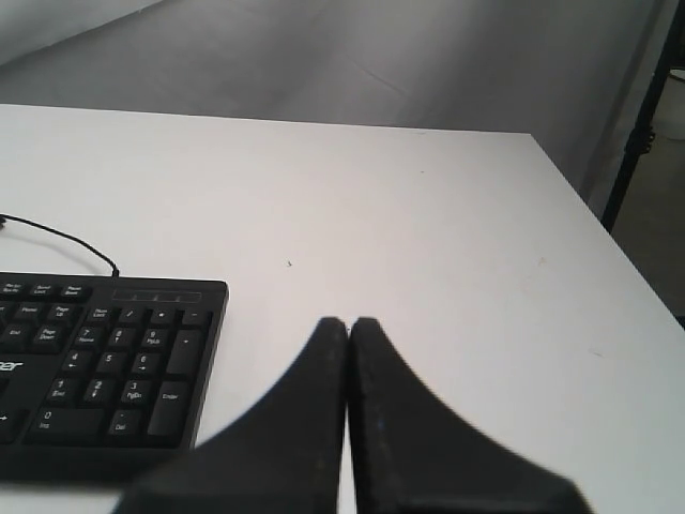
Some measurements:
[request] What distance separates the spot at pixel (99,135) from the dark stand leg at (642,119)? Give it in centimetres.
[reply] It comes to 84.2 centimetres.
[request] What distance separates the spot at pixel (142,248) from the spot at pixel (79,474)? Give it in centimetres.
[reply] It comes to 20.4 centimetres.
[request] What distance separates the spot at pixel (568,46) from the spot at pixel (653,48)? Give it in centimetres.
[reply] It comes to 15.5 centimetres.
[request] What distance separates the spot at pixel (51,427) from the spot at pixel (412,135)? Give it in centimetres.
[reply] It comes to 52.5 centimetres.
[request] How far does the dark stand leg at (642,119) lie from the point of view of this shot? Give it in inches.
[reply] Close to 35.4 inches.
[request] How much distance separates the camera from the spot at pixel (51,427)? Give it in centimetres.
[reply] 27.0 centimetres.
